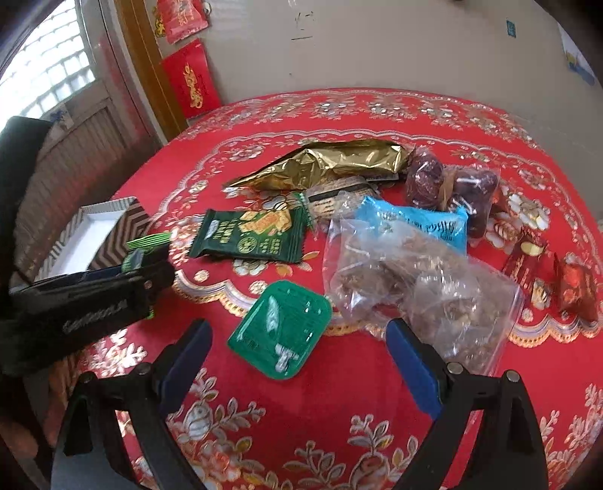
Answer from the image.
Q1. What distance is the green jelly cup seen at [281, 328] from the camera at? Use a full sentence.
A1. The picture puts the green jelly cup seen at [281, 328] at a depth of 12.1 cm.

Q2. Quick one: depth of point [474, 141]? Tell me briefly.
A2. Along the camera's viewing axis, point [474, 141] is 24.1 cm out.

Q3. How far off is point [403, 401] from whoever took this picture? Tell me briefly.
A3. Point [403, 401] lies at roughly 9.7 cm from the camera.

Q4. Is point [423, 88] further back in the scene than point [403, 316]? (Y/N)
A4. Y

Q5. Find the distance between point [354, 333] and the camera. Tell me briefly.
A5. Point [354, 333] lies at roughly 12.8 cm from the camera.

